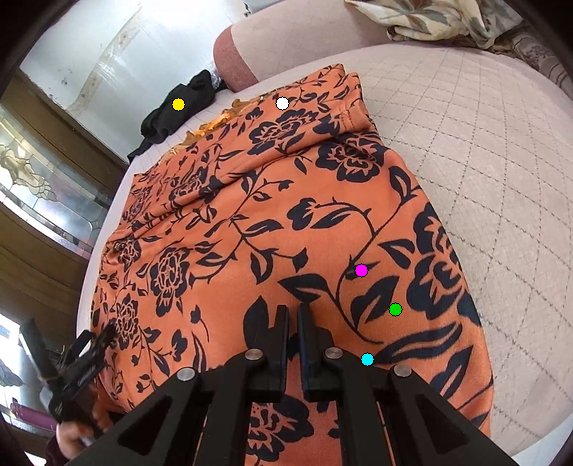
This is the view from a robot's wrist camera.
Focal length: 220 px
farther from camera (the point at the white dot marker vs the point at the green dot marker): point at the white dot marker
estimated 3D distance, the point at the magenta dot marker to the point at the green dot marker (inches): 1.1
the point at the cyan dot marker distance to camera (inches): 3.7
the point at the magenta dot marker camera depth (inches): 4.6
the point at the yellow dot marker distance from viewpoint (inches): 17.9
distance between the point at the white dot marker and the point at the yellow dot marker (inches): 17.6
